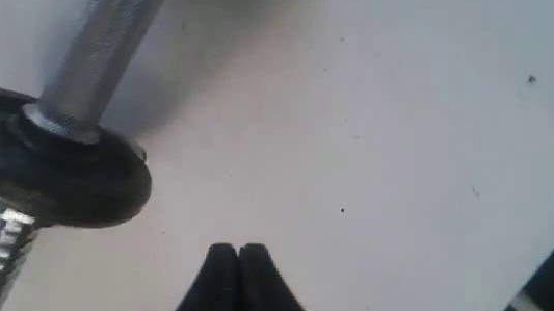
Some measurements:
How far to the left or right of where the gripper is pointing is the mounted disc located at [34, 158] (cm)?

7 cm left

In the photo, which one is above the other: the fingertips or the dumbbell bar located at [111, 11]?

the dumbbell bar located at [111, 11]

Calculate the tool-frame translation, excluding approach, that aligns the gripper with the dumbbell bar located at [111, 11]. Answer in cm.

5 cm left and 5 cm up

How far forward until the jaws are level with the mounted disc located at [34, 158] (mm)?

68 mm

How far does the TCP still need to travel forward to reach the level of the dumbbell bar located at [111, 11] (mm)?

97 mm

